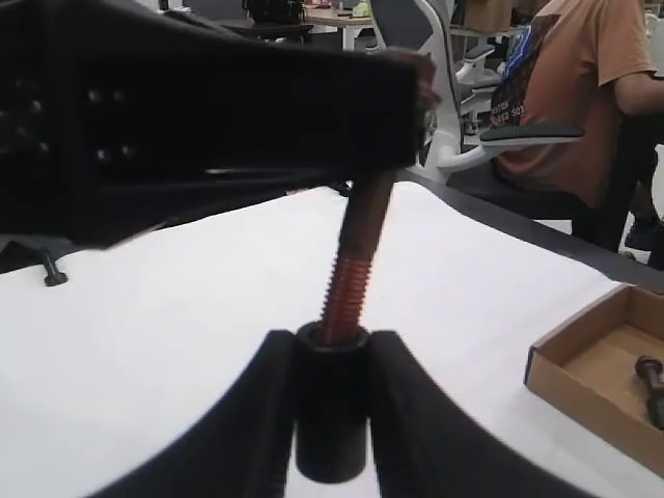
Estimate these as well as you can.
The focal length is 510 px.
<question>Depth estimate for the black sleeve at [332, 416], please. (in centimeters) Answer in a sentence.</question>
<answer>Relative to the camera, the black sleeve at [332, 416] sits at a depth of 10.8 centimeters.</answer>
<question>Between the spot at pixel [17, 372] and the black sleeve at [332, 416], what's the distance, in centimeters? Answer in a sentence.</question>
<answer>The distance of the spot at pixel [17, 372] from the black sleeve at [332, 416] is about 43.2 centimeters.</answer>
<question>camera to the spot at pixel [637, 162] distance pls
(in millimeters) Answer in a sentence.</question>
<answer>The z-distance from the camera to the spot at pixel [637, 162] is 1309 millimeters.</answer>
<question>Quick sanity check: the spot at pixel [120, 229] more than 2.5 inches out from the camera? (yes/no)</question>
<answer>Yes.</answer>
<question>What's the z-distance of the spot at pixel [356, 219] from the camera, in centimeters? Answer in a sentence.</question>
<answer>From the viewpoint of this photo, the spot at pixel [356, 219] is 11.0 centimeters away.</answer>
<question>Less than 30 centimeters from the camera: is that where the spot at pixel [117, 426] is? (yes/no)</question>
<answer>No.</answer>
